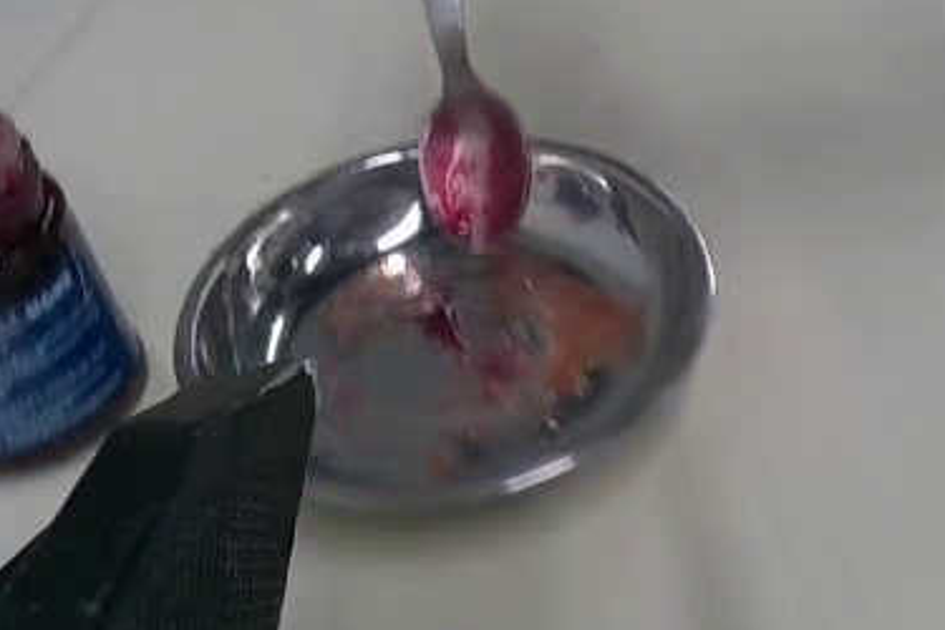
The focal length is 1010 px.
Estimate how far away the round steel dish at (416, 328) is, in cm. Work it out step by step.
Actual span ~ 13.8 cm
Opposite edges: (178, 342), (709, 313)
Span in pixels = sqrt((709 - 178)**2 + (342 - 313)**2) = 532 px
Distance from the camera = focal length * actual span / span in pixels = 1010 * 13.8 / 532 = 26.2 cm
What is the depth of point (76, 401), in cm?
25.3
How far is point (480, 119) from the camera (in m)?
0.24
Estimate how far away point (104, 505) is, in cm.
6.8
